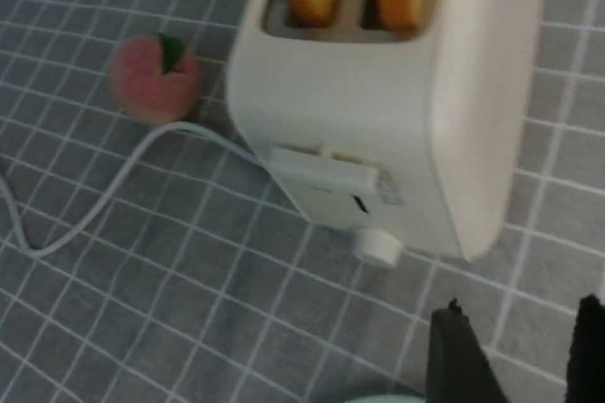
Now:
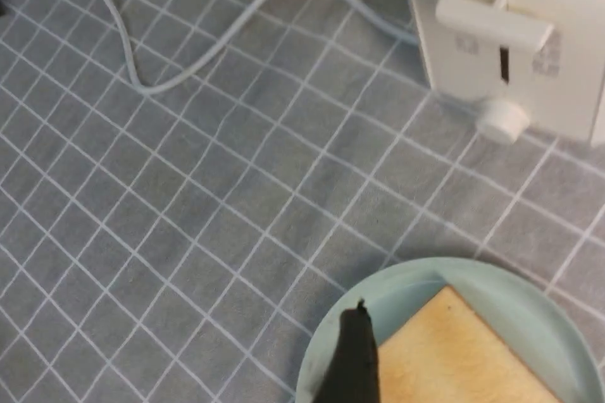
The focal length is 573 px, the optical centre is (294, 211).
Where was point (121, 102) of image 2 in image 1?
[11, 268]
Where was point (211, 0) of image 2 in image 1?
[93, 157]
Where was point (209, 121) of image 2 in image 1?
[102, 277]
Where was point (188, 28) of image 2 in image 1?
[73, 185]
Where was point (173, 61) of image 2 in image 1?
[61, 220]
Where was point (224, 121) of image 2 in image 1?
[117, 274]
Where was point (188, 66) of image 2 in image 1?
[77, 222]
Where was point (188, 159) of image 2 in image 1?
[84, 321]
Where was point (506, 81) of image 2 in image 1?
[366, 211]
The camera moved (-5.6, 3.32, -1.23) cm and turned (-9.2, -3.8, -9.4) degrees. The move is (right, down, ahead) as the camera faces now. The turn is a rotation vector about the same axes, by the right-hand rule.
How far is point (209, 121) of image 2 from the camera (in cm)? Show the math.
Same point in image 1: (102, 277)
Lens distortion: small
Without the rotation = (102, 277) rotated by (9.2, 3.8, 9.4) degrees = (143, 156)
Shift in x = 143 - 209 = -66 px
Pixels from centre = 143 - 294 = -151 px
Depth = (focal length * move right - pixels from centre * move ahead) / shift = (573 * (-5.6) - (-151) * (-1.23)) / (-66) = (-3208.8 - 185.73) / (-66) = -3394.53 / (-66) = 51.4 cm
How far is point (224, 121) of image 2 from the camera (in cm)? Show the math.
Same point in image 1: (117, 274)
Lens distortion: small
Without the rotation = (117, 274) rotated by (9.2, 3.8, 9.4) degrees = (158, 156)
Shift in x = 158 - 224 = -66 px
Pixels from centre = 158 - 294 = -136 px
Depth = (focal length * move right - pixels from centre * move ahead) / shift = (573 * (-5.6) - (-136) * (-1.23)) / (-66) = (-3208.8 - 167.28) / (-66) = -3376.08 / (-66) = 51.2 cm
